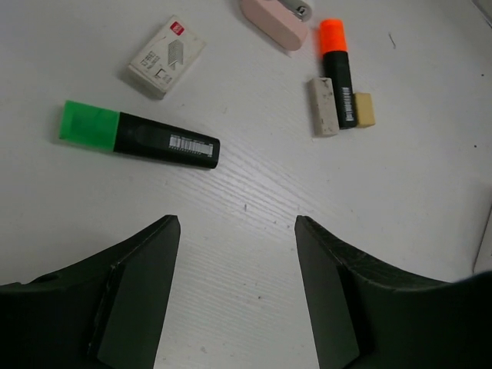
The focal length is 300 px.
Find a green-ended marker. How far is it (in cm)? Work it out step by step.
Position in the image: (89, 126)
Edge pixels: (62, 119), (218, 154)
Apparent size = √((218 - 62)² + (154 - 119)²) = 160 px
Real size ≈ 10.2 cm
Depth = focal length × real size / apparent size = 300 × 10.2 / 160 = 19.1 cm
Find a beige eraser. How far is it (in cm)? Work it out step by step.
Position in the image: (366, 119)
Edge pixels: (363, 93), (366, 127)
Apparent size = √((366 - 363)² + (127 - 93)²) = 34 px
Real size ≈ 3.4 cm
Depth = focal length × real size / apparent size = 300 × 3.4 / 34 = 30.0 cm
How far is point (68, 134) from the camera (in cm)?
18.3
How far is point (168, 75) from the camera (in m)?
0.21
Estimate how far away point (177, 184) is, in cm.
22.1
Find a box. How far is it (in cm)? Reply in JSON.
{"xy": [157, 67], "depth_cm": 20.8}
